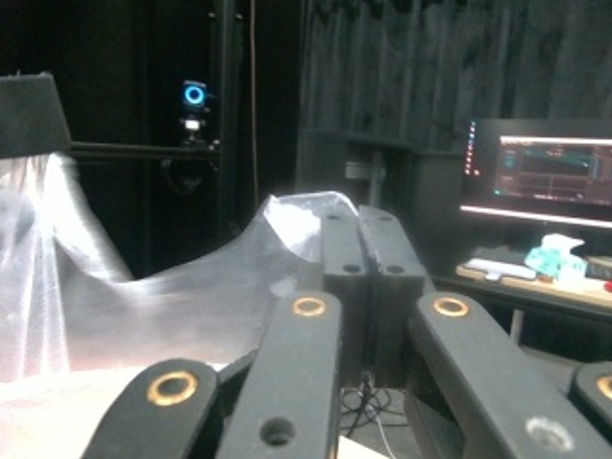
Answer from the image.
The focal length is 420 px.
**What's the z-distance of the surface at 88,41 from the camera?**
Roughly 130.2 cm.

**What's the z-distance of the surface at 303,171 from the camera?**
Roughly 159.9 cm.

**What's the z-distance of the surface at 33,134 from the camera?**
Roughly 13.0 cm.

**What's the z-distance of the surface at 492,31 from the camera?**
Roughly 179.4 cm.

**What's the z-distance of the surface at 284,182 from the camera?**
Roughly 154.8 cm.

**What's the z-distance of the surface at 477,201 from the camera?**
Roughly 152.2 cm.

